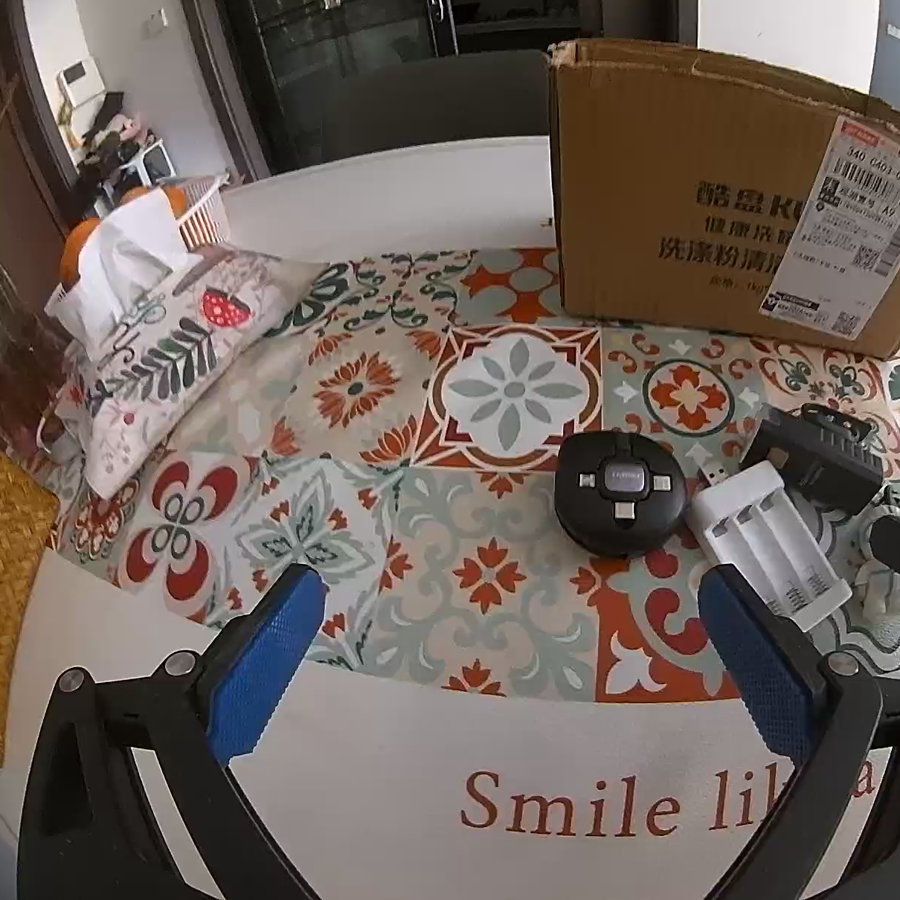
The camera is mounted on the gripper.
(1) Which way, left or right, would the tissue pouch travel in the picture if someone kicked it straight away from the white battery charger?
Solution: left
(2) If the tissue pouch and the round black gadget were packed into a tray keeping their left-to-right order from the photo, which end would the round black gadget go in, left or right?
Solution: right
(3) If this photo were cropped to just its right half, would most of the cardboard box at pixel (732, 184) survive the crop?
Solution: yes
(4) Which way does the white battery charger travel if it's shoved inward, toward the photo's middle, right or left?
Solution: left
(5) Which side, right or left, should the arm veer to deliberately nudge the cardboard box at pixel (732, 184)?
Solution: right
